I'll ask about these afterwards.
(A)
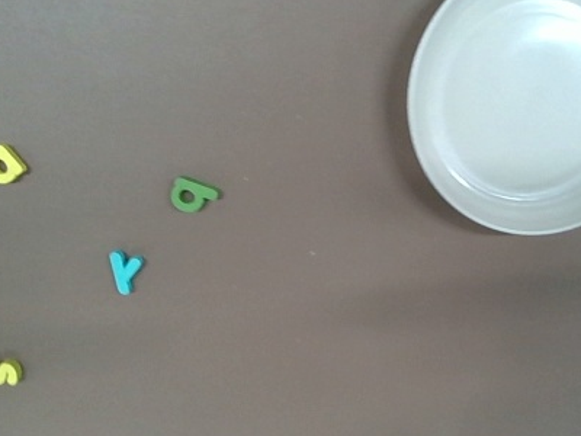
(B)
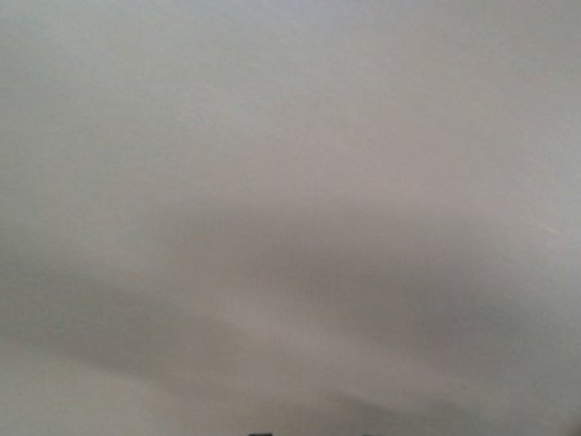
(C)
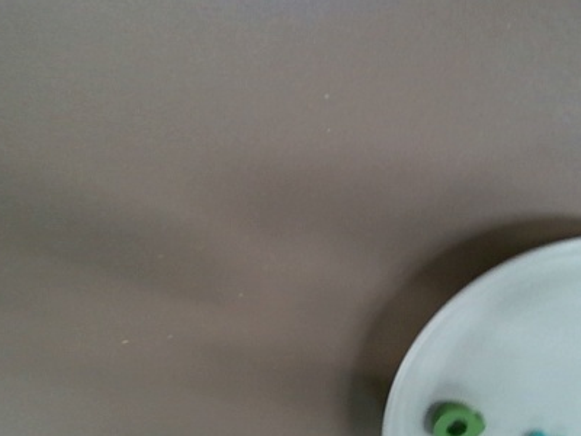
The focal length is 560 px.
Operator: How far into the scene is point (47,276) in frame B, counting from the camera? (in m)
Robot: 0.227 m.
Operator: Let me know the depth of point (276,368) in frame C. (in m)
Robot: 0.280 m.
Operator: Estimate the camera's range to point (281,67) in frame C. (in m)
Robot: 0.242 m.
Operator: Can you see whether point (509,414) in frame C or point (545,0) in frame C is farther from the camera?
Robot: Point (509,414) in frame C.
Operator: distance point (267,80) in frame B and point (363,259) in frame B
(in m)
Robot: 0.076 m.
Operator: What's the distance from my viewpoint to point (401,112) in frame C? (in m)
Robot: 0.245 m.
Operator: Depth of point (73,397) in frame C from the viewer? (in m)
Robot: 0.287 m.
